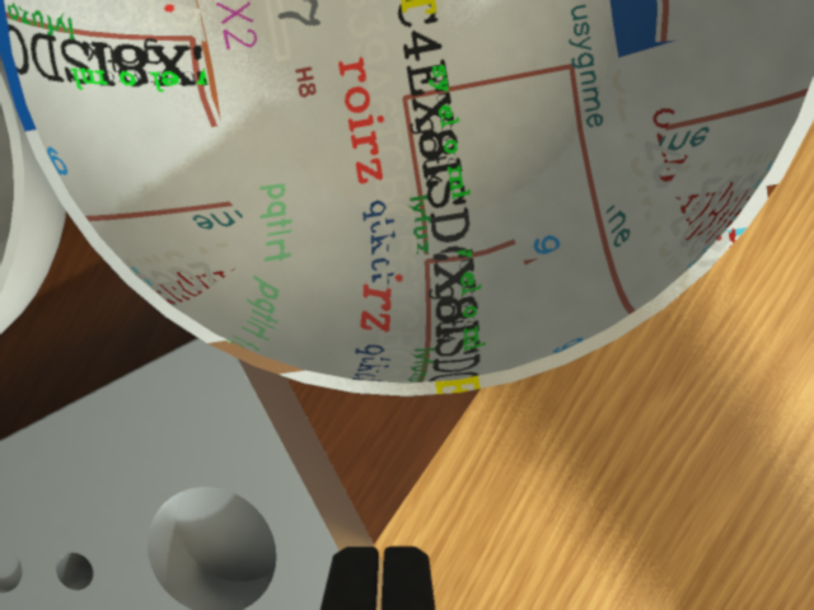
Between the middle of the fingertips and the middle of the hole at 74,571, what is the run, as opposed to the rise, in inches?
5.7 in
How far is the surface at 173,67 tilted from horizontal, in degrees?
46°
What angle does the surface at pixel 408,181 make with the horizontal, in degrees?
0°
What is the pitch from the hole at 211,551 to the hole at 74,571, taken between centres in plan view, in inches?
1.9 in
